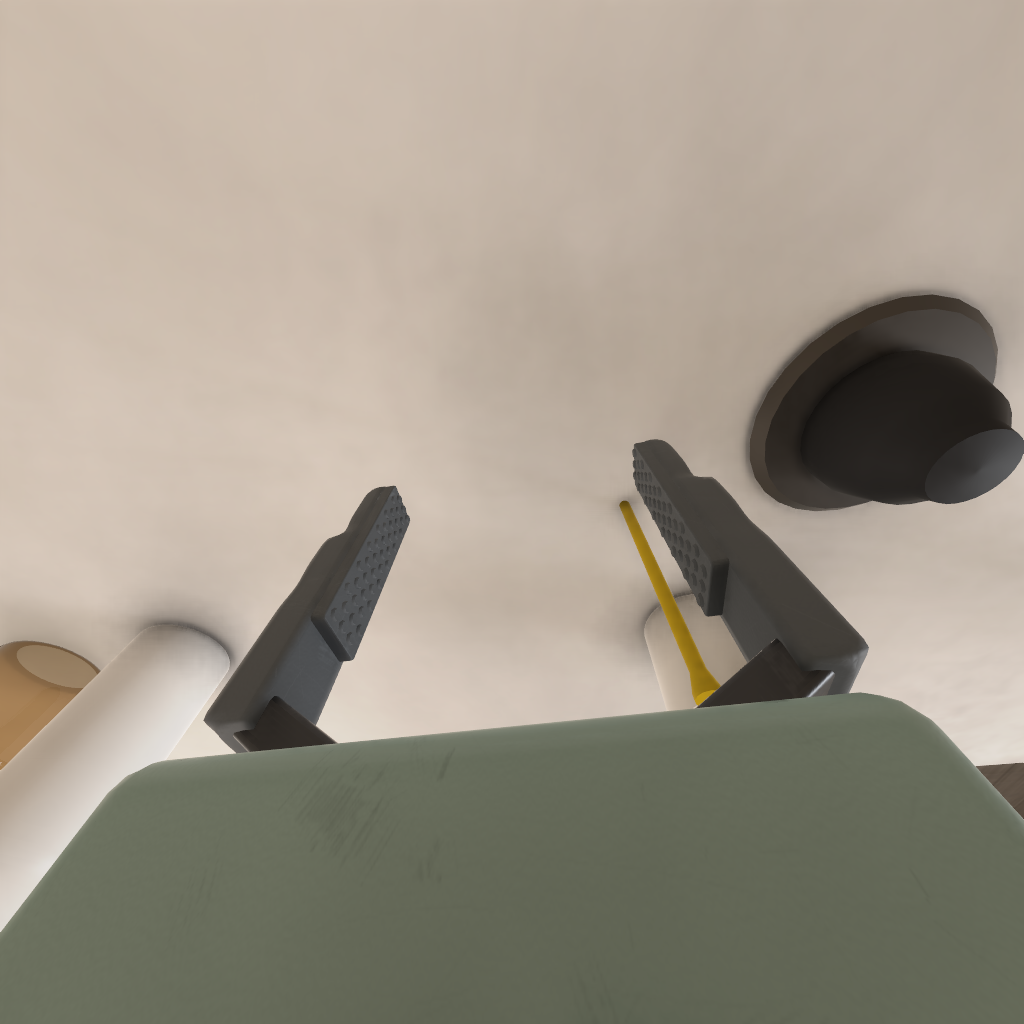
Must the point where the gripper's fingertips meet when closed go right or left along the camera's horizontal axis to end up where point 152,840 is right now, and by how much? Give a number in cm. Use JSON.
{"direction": "left", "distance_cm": 3.6}

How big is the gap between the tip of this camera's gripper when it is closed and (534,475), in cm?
8.4

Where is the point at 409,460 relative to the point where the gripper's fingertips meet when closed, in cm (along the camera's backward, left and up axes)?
(-7.8, 5.7, 1.9)

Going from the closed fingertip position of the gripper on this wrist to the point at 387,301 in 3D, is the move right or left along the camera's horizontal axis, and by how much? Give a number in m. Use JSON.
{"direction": "left", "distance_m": 0.056}

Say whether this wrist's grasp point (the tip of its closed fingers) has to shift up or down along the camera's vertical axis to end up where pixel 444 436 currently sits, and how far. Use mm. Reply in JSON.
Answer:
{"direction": "up", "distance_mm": 30}

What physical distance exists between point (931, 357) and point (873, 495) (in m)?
0.059

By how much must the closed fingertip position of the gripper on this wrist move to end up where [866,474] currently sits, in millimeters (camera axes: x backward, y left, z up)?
(-34, -153, 7)

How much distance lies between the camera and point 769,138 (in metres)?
0.141

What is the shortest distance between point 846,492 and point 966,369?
0.061 meters

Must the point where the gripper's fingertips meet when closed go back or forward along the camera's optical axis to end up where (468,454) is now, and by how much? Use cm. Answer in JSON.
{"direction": "forward", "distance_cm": 7.6}

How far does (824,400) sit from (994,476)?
0.210 feet

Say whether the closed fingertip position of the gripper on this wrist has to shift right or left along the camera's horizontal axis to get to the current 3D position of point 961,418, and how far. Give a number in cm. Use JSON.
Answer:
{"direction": "right", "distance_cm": 16.9}

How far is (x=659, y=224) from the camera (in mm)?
155

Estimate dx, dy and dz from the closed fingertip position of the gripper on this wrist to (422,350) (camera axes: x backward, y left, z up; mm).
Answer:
(-47, 43, 66)

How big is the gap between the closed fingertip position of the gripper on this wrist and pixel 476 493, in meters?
0.092

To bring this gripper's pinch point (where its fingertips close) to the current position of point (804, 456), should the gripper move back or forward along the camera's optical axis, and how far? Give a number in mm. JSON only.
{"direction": "forward", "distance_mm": 61}

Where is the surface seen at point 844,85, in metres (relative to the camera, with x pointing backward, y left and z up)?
(-0.134, -0.115, 0.147)

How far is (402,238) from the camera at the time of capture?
0.520 ft

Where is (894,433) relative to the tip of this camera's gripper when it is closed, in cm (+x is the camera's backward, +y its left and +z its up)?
(-2.2, -15.3, 2.2)

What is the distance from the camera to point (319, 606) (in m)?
0.087
